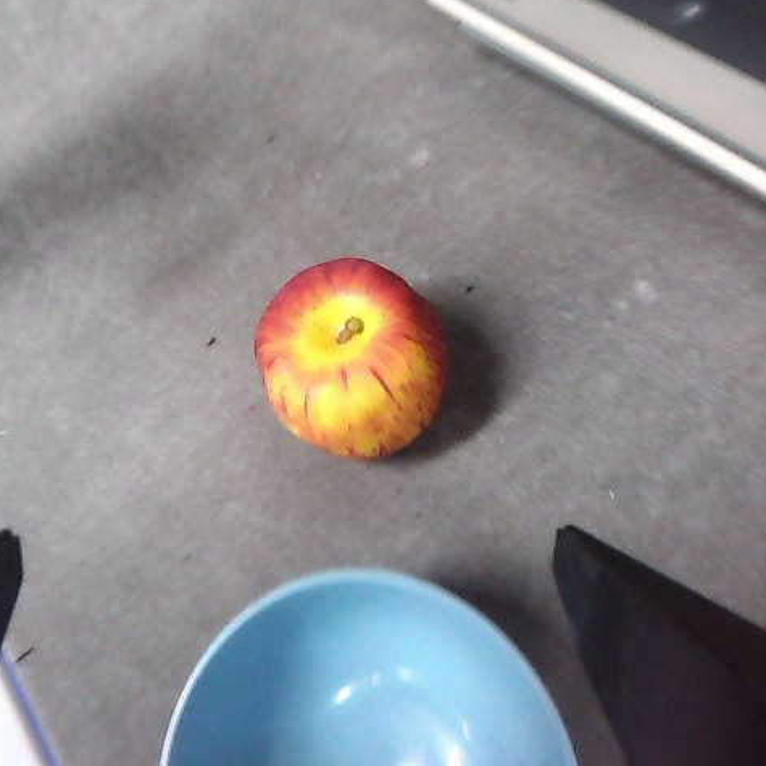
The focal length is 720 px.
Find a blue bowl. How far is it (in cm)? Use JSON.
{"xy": [370, 678], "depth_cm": 26.3}
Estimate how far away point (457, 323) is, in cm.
31.6
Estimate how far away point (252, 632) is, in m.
0.239
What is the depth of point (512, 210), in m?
0.332
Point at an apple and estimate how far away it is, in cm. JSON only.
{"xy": [350, 358], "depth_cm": 25.4}
